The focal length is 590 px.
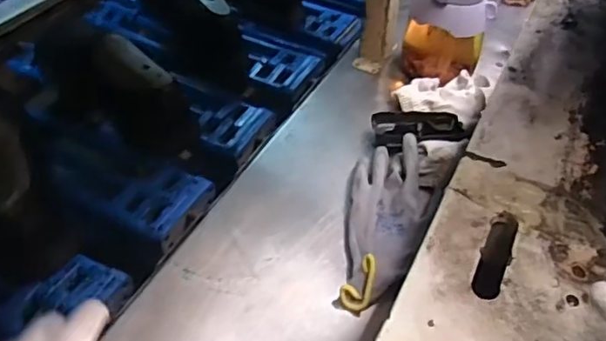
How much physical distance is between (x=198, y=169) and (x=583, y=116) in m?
0.437

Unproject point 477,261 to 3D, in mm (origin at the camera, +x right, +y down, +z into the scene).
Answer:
(126, 64, 419)

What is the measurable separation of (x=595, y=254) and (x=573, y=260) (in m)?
0.020

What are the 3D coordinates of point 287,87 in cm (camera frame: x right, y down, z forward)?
(-1.9, -11.9, 83.6)

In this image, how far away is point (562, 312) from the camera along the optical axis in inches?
15.40

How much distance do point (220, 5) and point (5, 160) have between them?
1.104 feet

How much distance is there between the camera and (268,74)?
33.47 inches

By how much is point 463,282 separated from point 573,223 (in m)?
0.110

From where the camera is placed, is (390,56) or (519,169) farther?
(390,56)

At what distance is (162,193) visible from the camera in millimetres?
696

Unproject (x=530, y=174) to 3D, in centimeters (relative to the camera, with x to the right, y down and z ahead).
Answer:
(19.2, 0.3, 48.1)

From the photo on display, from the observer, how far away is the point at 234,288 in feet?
1.936

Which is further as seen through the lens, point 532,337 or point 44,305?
point 44,305

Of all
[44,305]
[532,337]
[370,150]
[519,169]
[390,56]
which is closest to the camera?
[532,337]

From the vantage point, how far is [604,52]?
0.608 meters

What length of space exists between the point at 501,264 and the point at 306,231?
25.5 cm

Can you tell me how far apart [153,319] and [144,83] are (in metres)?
0.274

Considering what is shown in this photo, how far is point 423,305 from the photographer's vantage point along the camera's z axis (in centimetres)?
39.4

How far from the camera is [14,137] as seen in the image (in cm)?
61.5

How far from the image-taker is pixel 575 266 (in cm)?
41.9

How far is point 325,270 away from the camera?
601 millimetres

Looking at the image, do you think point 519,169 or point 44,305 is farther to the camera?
point 44,305

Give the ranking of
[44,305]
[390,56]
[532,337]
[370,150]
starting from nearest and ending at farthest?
[532,337], [44,305], [370,150], [390,56]
